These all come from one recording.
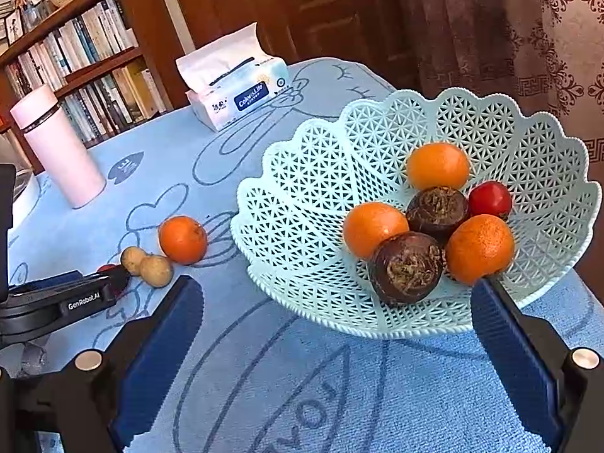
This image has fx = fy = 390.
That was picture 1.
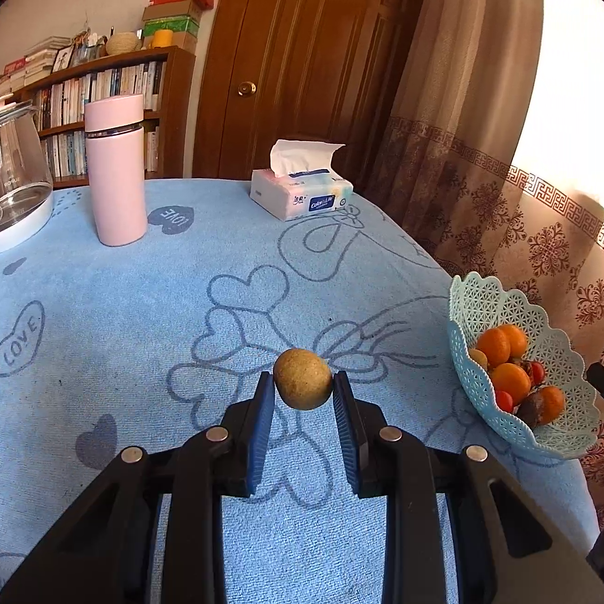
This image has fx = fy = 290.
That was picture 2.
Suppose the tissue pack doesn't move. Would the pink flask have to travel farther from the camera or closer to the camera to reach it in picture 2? farther
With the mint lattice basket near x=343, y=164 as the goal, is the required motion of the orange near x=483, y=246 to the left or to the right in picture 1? left
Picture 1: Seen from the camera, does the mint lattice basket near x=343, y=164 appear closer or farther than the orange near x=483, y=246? farther
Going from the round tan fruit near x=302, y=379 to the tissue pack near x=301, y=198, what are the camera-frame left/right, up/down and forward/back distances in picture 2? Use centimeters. left 0.2 centimeters, then up 17.1 centimeters, then forward 24.3 centimeters
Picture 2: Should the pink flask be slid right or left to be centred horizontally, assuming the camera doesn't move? right
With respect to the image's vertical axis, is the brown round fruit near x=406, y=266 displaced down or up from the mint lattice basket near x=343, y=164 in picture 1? down
